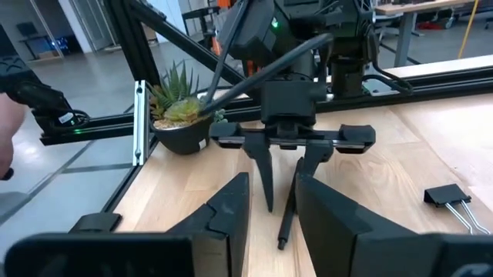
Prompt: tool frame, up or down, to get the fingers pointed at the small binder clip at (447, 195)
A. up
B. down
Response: B.

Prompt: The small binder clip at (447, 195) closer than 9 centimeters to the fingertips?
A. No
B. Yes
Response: A.

